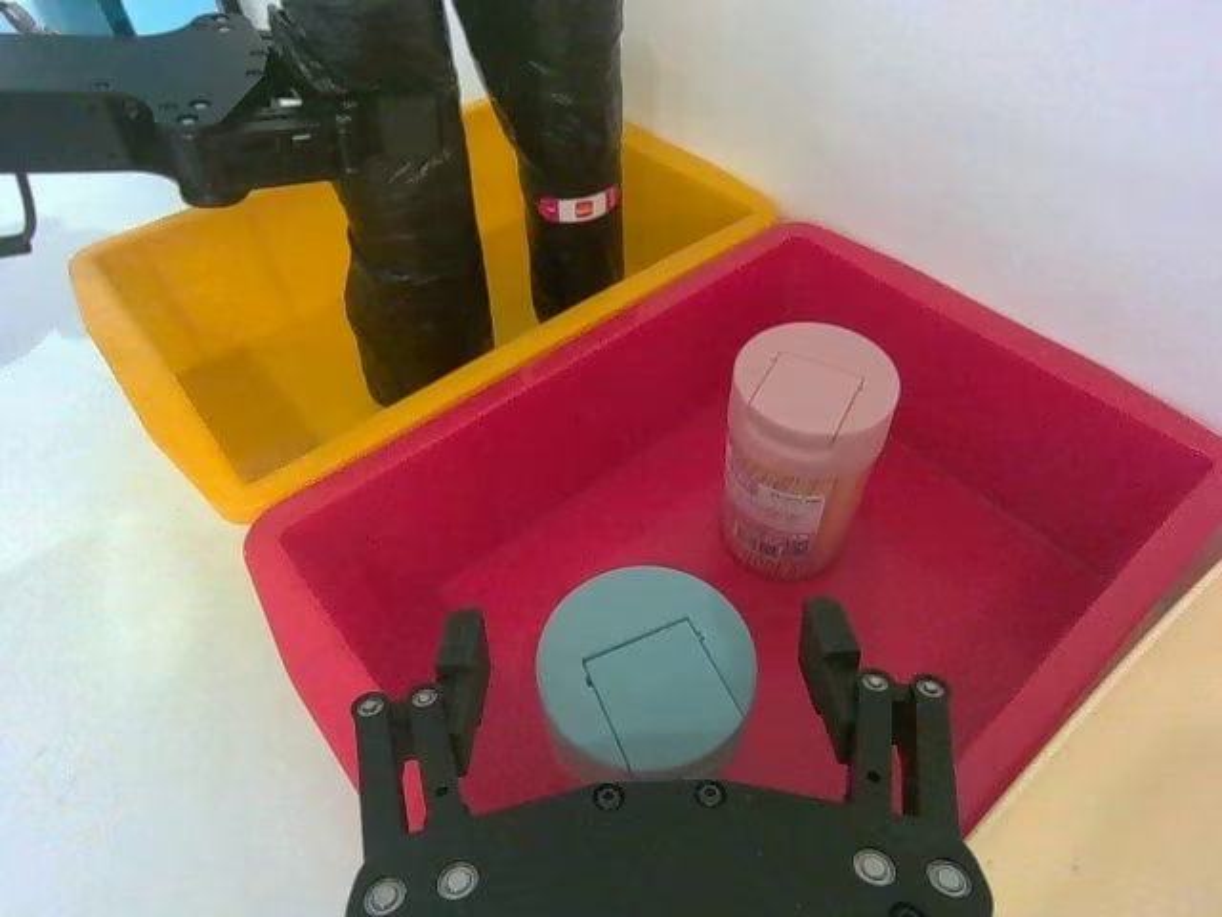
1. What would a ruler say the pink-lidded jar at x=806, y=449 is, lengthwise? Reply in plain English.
close to 3.5 in
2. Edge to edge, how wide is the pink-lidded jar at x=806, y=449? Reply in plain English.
Around 1.8 in across.
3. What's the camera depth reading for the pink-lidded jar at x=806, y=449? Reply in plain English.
8.6 in, roughly.
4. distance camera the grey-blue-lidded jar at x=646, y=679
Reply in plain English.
The camera is 6.4 in from the grey-blue-lidded jar at x=646, y=679.
